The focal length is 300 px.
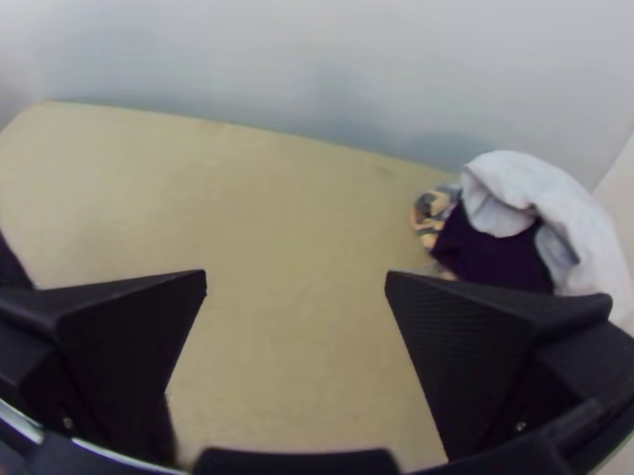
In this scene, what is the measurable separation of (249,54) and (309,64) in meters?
0.100

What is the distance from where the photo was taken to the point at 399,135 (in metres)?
0.508

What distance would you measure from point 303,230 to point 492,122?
39.2 centimetres

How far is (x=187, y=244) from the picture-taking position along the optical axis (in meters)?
0.349

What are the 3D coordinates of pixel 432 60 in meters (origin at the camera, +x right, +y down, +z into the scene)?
(0.184, -0.266, 0.383)

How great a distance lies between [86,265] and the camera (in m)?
0.303

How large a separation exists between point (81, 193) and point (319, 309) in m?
0.388

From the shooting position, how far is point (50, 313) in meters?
0.038

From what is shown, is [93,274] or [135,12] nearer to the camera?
[93,274]

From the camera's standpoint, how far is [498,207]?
0.875 ft

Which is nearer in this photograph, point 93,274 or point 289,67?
point 93,274

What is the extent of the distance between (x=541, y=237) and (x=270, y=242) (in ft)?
1.016

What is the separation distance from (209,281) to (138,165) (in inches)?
9.31

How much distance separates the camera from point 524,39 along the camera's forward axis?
311 mm

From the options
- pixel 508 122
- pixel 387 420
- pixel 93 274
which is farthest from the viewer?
pixel 508 122

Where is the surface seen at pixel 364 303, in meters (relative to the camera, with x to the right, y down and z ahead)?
(0.055, 0.076, 0.342)

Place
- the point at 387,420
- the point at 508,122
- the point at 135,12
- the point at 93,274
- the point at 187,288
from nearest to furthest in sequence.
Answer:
the point at 187,288 → the point at 387,420 → the point at 93,274 → the point at 135,12 → the point at 508,122

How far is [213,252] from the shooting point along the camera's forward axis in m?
0.348

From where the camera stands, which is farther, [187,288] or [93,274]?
[93,274]

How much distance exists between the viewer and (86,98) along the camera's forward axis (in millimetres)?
488

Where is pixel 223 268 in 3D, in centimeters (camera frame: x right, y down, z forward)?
(-10.8, 3.8, 33.9)

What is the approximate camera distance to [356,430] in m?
0.260

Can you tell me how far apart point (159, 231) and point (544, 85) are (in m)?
0.651
